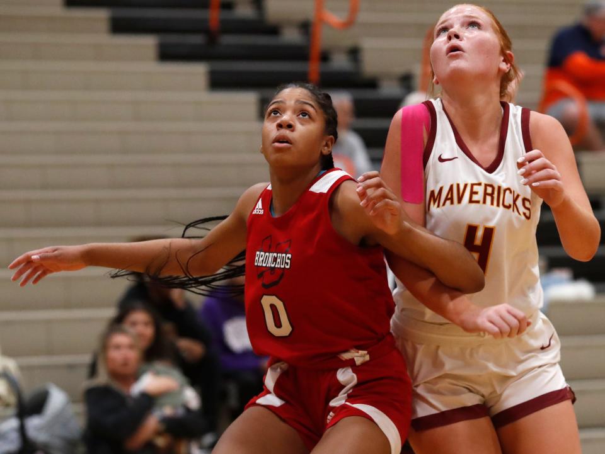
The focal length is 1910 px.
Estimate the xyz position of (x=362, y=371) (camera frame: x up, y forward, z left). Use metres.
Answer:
(-0.37, 4.93, -0.16)

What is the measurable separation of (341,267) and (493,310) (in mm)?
519

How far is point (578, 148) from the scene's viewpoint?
14491mm

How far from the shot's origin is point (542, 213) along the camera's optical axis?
46.4ft

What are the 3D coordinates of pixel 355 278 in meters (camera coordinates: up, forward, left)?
(-0.13, 4.95, -0.14)

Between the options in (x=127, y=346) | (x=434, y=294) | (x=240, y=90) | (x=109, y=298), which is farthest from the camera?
(x=240, y=90)

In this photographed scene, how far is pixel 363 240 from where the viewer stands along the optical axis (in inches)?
196

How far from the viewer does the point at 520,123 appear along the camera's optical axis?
16.7ft

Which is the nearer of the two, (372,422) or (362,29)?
(372,422)

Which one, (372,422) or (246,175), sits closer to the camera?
(372,422)

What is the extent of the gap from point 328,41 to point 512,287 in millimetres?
11961

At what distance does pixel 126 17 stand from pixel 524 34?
12.0ft

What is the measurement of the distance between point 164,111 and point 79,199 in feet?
6.01

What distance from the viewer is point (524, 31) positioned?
17.3 m

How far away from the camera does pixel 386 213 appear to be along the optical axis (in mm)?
4480

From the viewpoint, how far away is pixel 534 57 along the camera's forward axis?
1665 centimetres

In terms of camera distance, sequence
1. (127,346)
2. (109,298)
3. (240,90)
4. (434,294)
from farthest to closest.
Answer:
(240,90), (109,298), (127,346), (434,294)

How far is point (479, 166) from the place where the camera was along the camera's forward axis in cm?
495

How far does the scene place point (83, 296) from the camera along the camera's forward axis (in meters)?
12.0

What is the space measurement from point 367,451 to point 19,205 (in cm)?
836

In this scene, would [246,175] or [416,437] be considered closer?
[416,437]

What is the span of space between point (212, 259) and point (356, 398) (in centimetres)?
95

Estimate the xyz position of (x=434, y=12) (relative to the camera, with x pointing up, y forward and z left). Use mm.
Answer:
(1984, 17661, -1219)
